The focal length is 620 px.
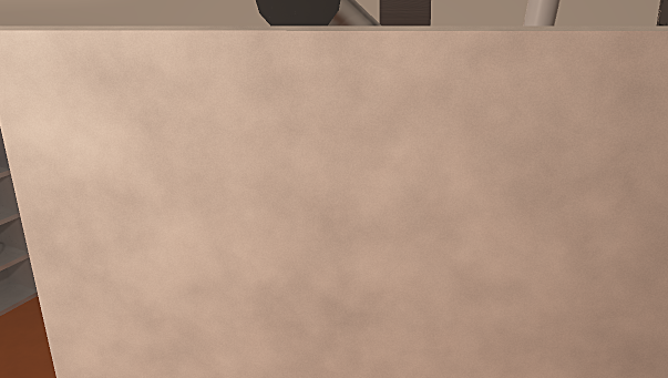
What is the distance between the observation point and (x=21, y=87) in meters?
0.394

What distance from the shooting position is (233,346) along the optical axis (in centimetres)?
44.3

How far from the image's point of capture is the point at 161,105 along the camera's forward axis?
38.3cm

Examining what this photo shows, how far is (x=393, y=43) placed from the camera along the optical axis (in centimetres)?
34.5

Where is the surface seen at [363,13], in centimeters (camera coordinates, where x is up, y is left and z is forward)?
(16.5, -2.8, 58.2)

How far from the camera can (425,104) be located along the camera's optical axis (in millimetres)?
355

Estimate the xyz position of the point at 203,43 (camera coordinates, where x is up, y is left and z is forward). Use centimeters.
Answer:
(8.5, 7.6, 36.4)

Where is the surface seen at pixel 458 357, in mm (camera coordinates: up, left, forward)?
(-112, -83, 416)

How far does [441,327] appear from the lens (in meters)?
0.409

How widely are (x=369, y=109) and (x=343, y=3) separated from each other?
0.243 meters

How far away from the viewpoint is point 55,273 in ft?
1.457

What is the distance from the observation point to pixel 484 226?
1.238 ft

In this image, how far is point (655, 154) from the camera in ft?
1.128
